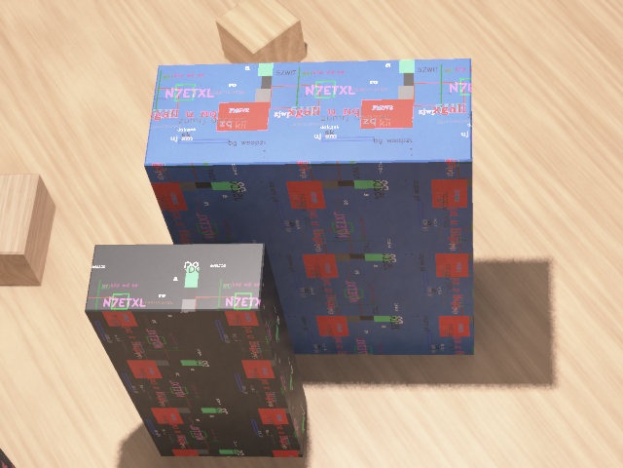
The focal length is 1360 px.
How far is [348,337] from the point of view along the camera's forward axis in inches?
31.09

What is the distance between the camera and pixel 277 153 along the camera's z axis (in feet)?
2.103

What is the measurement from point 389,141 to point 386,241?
0.240 feet

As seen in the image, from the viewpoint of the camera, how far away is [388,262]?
0.712 meters

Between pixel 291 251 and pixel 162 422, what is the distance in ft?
0.407

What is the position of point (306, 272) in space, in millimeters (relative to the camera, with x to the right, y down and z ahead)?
(-3, 21, 726)

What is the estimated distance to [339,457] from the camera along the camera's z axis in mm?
776

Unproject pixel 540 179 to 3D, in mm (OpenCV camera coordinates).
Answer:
(145, -34, 858)

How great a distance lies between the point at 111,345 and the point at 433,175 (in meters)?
0.177

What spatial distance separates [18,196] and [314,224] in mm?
245

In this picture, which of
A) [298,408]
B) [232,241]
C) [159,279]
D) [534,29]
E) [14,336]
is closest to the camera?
[159,279]

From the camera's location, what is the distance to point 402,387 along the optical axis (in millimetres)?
795

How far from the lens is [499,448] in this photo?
76.9 centimetres

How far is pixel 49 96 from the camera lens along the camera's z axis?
3.071 feet

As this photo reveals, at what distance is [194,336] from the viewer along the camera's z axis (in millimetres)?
653

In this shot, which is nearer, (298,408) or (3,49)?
(298,408)

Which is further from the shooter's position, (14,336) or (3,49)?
(3,49)

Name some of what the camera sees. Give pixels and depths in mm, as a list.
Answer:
- box (331, 191): 656 mm
